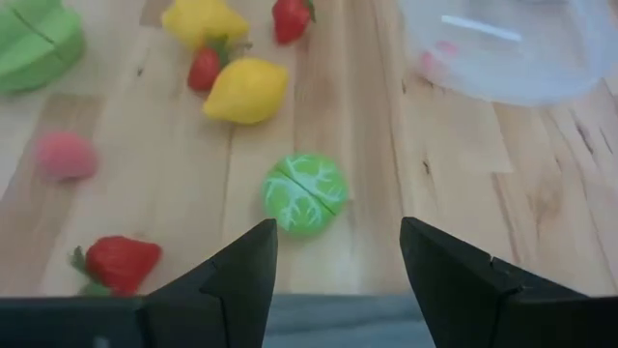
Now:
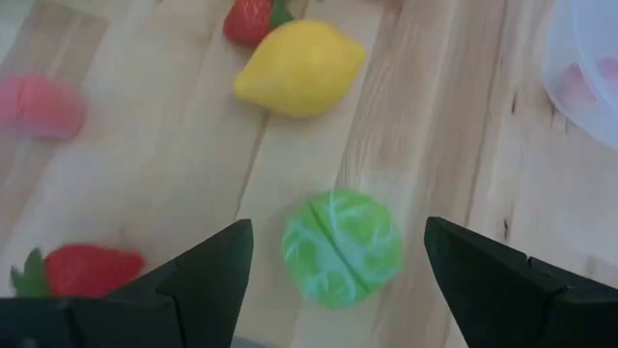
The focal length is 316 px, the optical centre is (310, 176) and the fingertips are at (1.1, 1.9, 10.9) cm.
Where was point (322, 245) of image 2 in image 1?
[287, 183]
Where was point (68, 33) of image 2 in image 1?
[74, 111]
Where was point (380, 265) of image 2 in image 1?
[333, 187]
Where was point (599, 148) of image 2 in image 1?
[470, 103]
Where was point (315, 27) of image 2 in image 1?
[251, 61]
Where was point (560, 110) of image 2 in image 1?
[434, 83]
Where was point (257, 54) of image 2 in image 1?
[215, 88]
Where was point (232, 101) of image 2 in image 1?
[203, 127]
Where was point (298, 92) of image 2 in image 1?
[250, 102]
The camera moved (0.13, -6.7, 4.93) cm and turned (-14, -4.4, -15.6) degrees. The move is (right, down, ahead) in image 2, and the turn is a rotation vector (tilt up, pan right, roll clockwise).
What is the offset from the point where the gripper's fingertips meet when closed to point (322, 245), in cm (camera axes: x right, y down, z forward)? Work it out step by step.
Match in image 1: (287, 183)
Lens distortion: small
With the camera's turn undone = (287, 183) rotated by (14, 4.4, 15.6) degrees = (320, 102)
Disparity in y = 102 - 245 = -143 px
Pixels from centre = 102 - 176 = -74 px
Depth = (focal length · move down - pixels from centre · move ahead) / disparity = (316 · (-6.7) - (-74) · 4.93) / (-143) = (-2117.2 - (-364.82)) / (-143) = -1752.38 / (-143) = 12.3 cm
Right of the camera = (x - centre x) · depth / focal length = (322 - 310) · 12.3 / 316 = 0.5 cm
Down from the camera = (y - centre y) · depth / focal length = (245 - 176) · 12.3 / 316 = 2.7 cm
From the fingertips = (right, down, depth) - fingertips = (0.5, 2.7, 12.3) - (1.1, 1.9, 10.9) = (-0.6, 0.8, 1.4) cm
Would closing now pinch that exact spot? maybe
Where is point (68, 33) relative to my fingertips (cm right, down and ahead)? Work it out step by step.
Match in image 1: (74, 111)
Lens distortion: small
With the camera's turn undone = (74, 111) rotated by (14, 4.4, 15.6) degrees = (124, -33)
Disparity in y = -33 - 33 = -66 px
Pixels from centre = -33 - 176 = -209 px
Depth = (focal length · move down - pixels from centre · move ahead) / disparity = (316 · (-6.7) - (-209) · 4.93) / (-66) = (-2117.2 - (-1030.37)) / (-66) = -1086.83 / (-66) = 16.5 cm
Right of the camera ≈ -12.8 cm
Down from the camera ≈ -7.6 cm
From the fingertips = (right, down, depth) - fingertips = (-12.8, -7.6, 16.5) - (1.1, 1.9, 10.9) = (-13.9, -9.5, 5.6) cm
Would closing now pinch that exact spot? no
